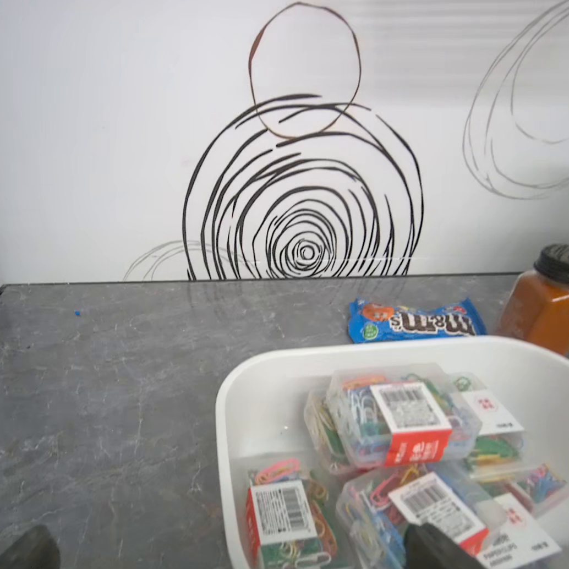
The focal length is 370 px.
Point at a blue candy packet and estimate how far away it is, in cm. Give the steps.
Location: (378, 322)
Endpoints: (349, 320), (481, 320)
Apparent size = 481 - 349 = 132 px
Real size ~ 13.0 cm
Depth = focal length * real size / apparent size = 370 * 13.0 / 132 = 36.4 cm
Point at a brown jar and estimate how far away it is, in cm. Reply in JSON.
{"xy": [554, 301], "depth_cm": 27.6}
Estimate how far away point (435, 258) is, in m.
0.52
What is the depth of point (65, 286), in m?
0.46
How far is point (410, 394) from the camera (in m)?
0.21
